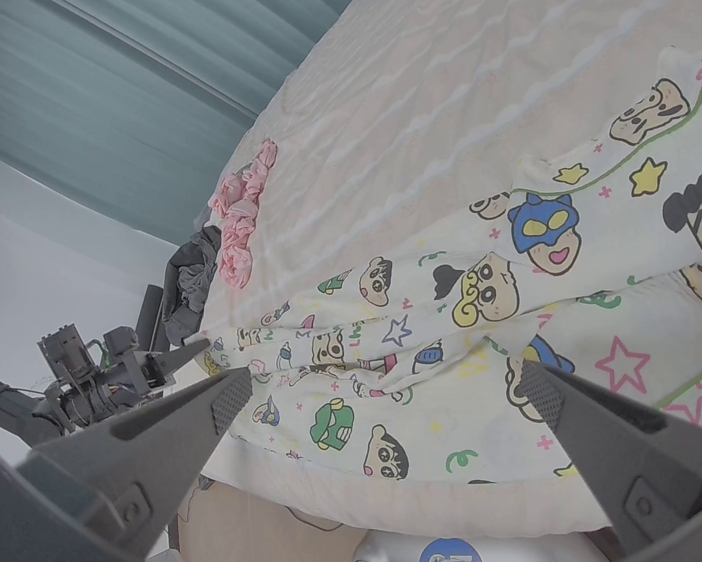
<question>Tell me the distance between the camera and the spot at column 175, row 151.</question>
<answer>1633 millimetres</answer>
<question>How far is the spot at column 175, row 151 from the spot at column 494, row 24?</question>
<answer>2026 millimetres</answer>
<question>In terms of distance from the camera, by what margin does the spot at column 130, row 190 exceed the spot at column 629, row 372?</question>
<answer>1768 millimetres</answer>
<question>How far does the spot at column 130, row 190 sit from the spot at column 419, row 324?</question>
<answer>2527 millimetres</answer>
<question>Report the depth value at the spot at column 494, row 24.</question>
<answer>222 millimetres</answer>
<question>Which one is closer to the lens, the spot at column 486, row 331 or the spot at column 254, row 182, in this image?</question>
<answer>the spot at column 486, row 331</answer>
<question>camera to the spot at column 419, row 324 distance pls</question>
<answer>190 millimetres</answer>
